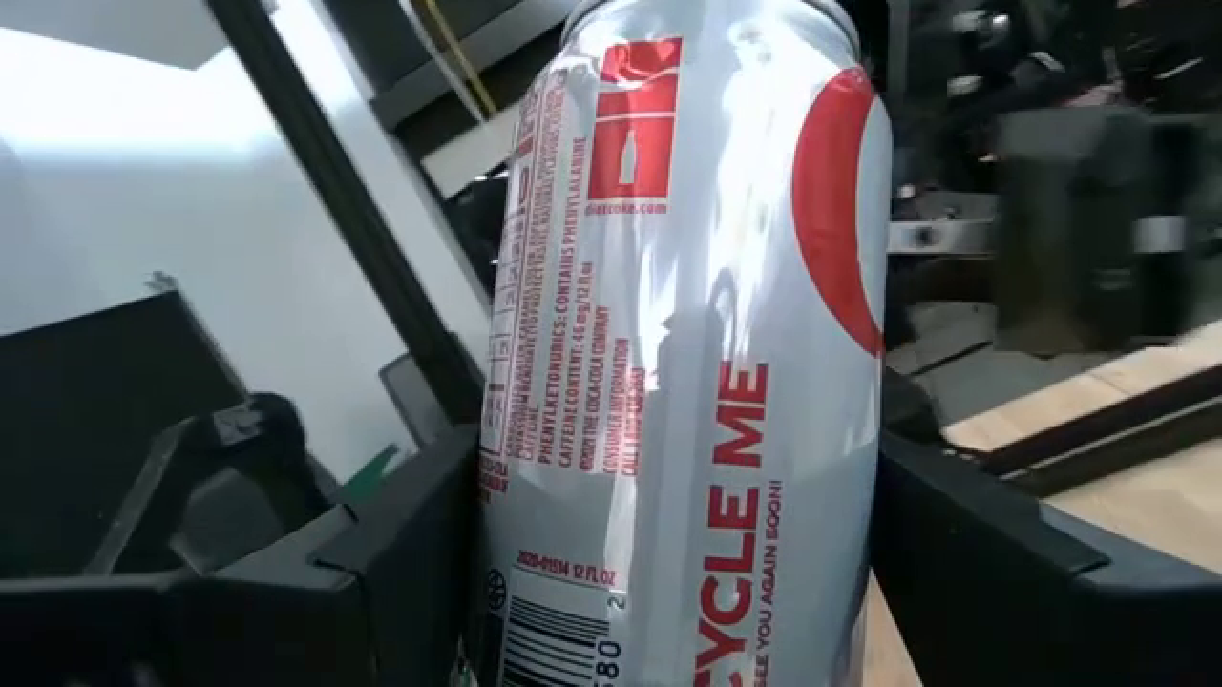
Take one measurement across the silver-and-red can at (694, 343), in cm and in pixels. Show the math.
Actual size ~ 5.4 cm
Endpoints: (491, 334), (882, 353)
Apparent size = sqrt((882 - 491)**2 + (353 - 334)**2) = 391 px
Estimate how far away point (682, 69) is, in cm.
8.1
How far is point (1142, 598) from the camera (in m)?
0.054
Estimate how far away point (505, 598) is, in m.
0.078
